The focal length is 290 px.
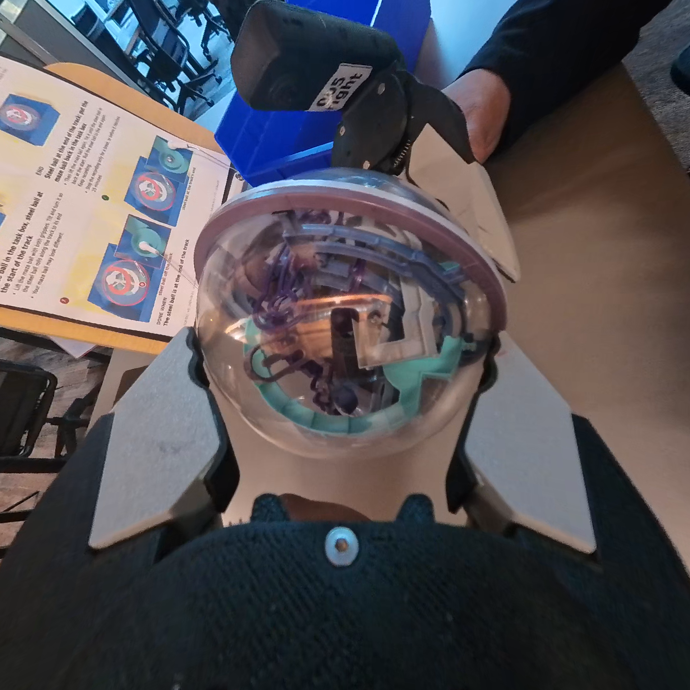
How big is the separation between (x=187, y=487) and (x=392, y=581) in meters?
0.045

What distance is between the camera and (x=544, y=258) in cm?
22.5

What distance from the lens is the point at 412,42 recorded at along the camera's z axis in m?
0.358

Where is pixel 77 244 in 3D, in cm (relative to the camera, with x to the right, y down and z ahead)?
(-27.9, -10.4, 30.2)

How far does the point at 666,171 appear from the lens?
20.4 centimetres

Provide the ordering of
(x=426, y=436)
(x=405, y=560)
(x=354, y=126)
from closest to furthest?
(x=405, y=560) < (x=426, y=436) < (x=354, y=126)

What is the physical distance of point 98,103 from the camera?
1.150 ft

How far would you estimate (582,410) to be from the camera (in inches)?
7.21

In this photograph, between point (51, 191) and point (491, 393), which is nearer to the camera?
point (491, 393)

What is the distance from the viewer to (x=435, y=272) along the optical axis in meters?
0.107

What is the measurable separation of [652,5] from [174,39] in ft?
13.801

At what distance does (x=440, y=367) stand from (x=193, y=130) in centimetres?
49.6

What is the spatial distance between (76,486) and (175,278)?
1.095 ft

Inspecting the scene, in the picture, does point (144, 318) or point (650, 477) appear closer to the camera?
point (650, 477)

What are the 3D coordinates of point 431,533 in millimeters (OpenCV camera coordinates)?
(15, 34, 52)

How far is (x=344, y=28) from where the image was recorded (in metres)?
0.161

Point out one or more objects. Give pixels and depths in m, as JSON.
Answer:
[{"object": "instruction sheet", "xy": [93, 209], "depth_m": 0.318}, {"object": "maze ball", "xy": [349, 317], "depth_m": 0.110}, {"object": "blue bin", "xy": [268, 130], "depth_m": 0.419}, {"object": "tabletop", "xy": [582, 298], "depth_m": 0.204}]

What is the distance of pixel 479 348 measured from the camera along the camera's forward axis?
0.399ft
